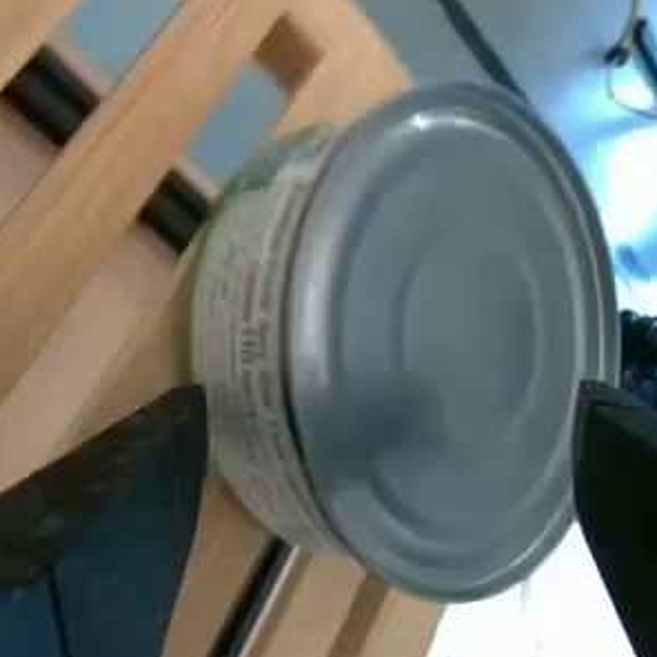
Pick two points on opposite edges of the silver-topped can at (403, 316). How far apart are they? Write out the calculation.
Real span: about 8.4 cm
Opposite edges: (394, 98), (415, 595)
Span in pixels = sqrt((415 - 394)^2 + (595 - 98)^2) = 497 px
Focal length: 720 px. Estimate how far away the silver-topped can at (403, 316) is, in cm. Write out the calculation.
Depth = focal length * real span / span in pixels = 720 * 8.4 / 497 = 12.2 cm
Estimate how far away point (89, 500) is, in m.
0.071
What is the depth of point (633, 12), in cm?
222.0
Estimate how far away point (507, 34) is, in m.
1.829
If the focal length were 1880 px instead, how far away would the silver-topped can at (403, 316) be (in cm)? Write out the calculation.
Depth = focal length * real span / span in pixels = 1880 * 8.4 / 497 = 31.8 cm
